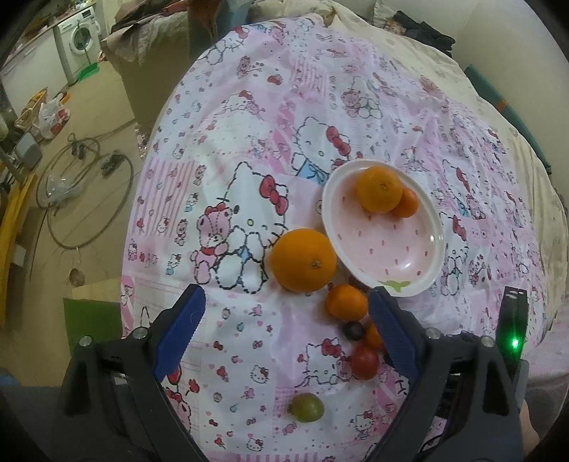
what depth is the small tangerine at (407, 203) at
Report lengths in meters.
0.268 meters
depth check: the white plate at (436, 245) beyond the green fruit at (307, 407)? Reply YES or NO.
YES
distance from camera to the spot at (274, 202) in meters?
0.241 meters
